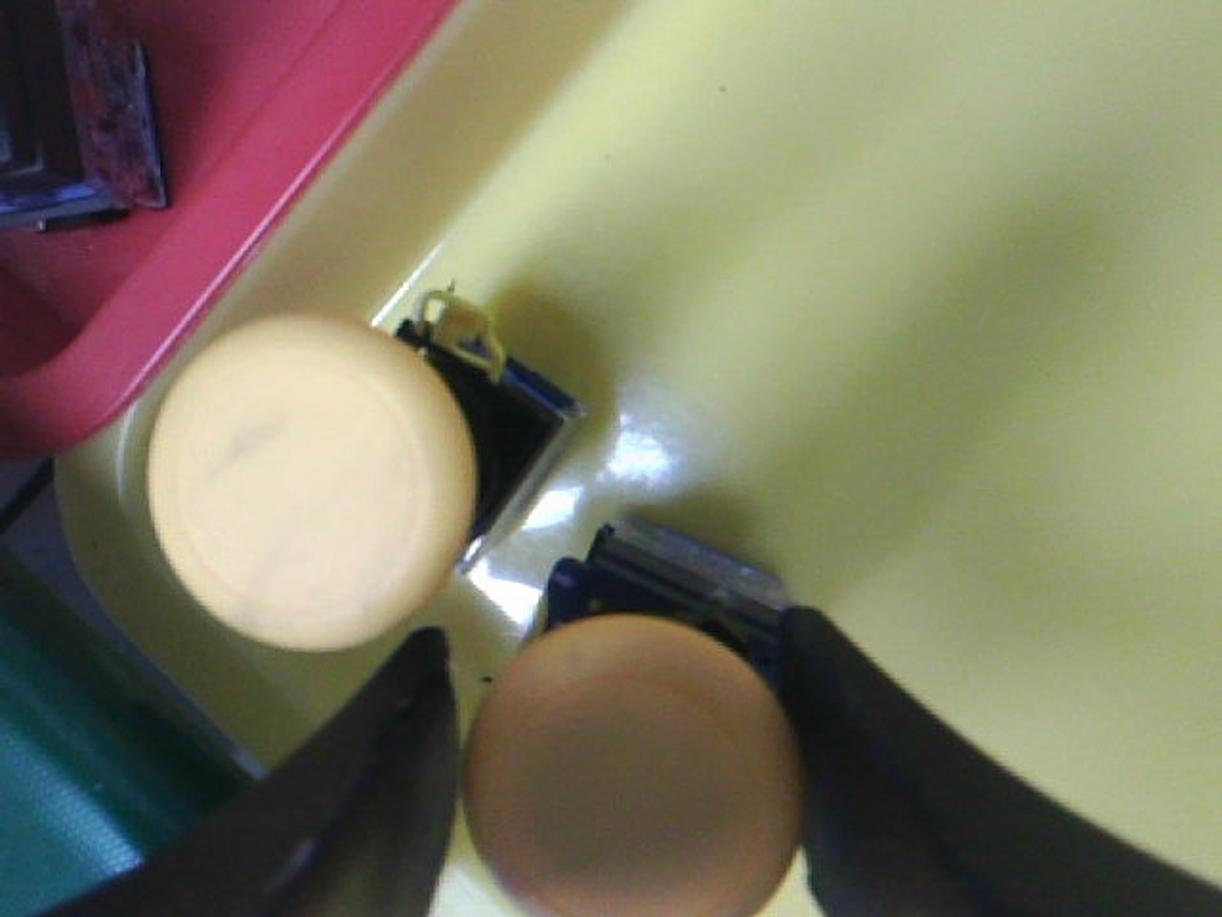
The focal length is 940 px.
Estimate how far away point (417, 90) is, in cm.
15.4
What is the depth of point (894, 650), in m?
0.17
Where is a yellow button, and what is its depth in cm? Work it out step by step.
Position in the image: (312, 453)
Opposite edges: (313, 316), (313, 648)
Size in the image = 648 - 316 = 332 px
Physical size ≈ 3.9 cm
Depth = focal length × physical size / size in the image = 940 × 3.9 / 332 = 11.0 cm
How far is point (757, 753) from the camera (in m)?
0.10
